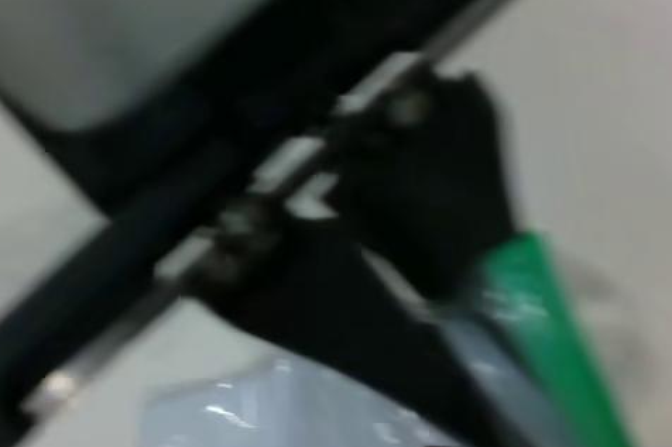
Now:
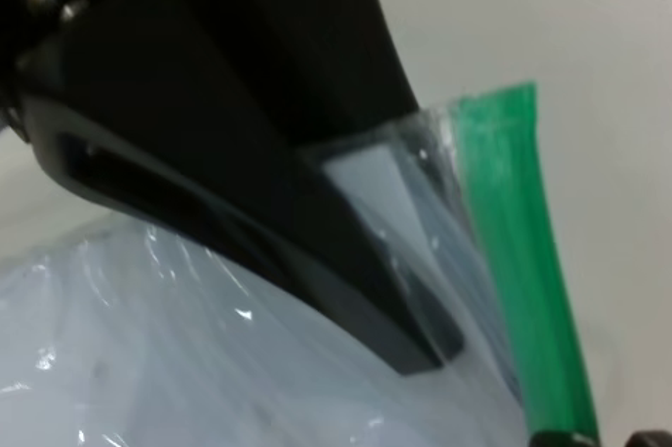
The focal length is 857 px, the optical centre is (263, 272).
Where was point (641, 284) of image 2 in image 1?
out of view
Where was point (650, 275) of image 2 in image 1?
out of view
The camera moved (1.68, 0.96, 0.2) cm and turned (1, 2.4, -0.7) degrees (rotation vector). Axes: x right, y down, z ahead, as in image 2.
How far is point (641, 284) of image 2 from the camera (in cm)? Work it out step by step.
In image 1: out of view, so can't triangulate
Estimated depth ≈ 25.9 cm
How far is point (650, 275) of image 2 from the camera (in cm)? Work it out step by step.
In image 1: out of view, so can't triangulate
Estimated depth ≈ 26.0 cm
